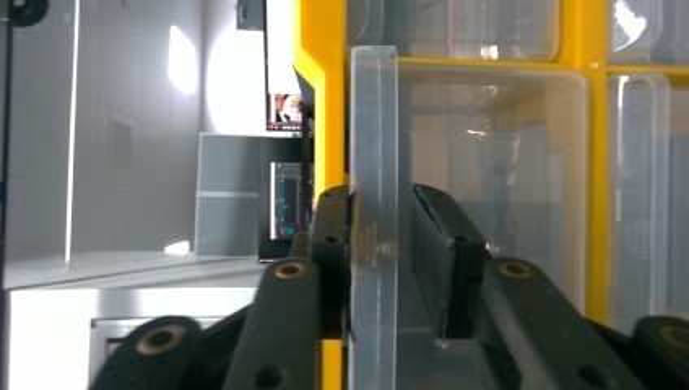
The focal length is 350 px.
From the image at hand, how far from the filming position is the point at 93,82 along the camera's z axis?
238.2 centimetres

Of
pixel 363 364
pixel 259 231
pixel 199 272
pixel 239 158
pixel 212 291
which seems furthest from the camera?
pixel 239 158

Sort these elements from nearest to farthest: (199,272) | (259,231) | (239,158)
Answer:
1. (199,272)
2. (259,231)
3. (239,158)

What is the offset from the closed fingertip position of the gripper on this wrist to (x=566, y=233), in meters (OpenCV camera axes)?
(0.068, 0.006, 0.010)

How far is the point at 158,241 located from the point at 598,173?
10.578ft

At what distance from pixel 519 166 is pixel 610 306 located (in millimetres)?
58

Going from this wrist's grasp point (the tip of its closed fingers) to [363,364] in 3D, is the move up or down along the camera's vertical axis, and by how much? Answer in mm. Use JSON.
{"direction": "down", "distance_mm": 34}

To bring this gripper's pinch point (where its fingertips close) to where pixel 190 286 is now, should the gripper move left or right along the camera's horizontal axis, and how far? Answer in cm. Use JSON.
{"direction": "left", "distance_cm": 57.1}

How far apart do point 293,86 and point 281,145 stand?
0.27 m

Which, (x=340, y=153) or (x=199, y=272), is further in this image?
(x=199, y=272)

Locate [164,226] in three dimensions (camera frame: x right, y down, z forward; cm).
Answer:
(-153.2, 26.7, 297.9)

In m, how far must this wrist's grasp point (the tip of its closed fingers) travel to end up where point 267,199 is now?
1.63

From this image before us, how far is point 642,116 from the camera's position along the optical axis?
0.395 ft

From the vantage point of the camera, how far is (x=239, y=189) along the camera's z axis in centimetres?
190.1

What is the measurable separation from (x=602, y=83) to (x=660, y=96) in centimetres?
1.9

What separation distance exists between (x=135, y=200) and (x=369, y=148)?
3.06m

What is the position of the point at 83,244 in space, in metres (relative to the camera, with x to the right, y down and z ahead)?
(-1.659, 0.313, 2.216)

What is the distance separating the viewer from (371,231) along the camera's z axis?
0.09 metres

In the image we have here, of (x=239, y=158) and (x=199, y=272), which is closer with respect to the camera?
(x=199, y=272)

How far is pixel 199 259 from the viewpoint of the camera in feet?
6.32

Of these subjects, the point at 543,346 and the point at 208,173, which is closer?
the point at 543,346

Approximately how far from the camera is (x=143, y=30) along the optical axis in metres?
2.88

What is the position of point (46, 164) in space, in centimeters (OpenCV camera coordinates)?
(-167.8, -17.0, 196.0)

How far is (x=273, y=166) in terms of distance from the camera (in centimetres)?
167.3

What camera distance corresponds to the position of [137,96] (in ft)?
9.13

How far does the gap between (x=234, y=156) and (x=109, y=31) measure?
1.62 meters

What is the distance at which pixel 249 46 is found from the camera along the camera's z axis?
3584 mm
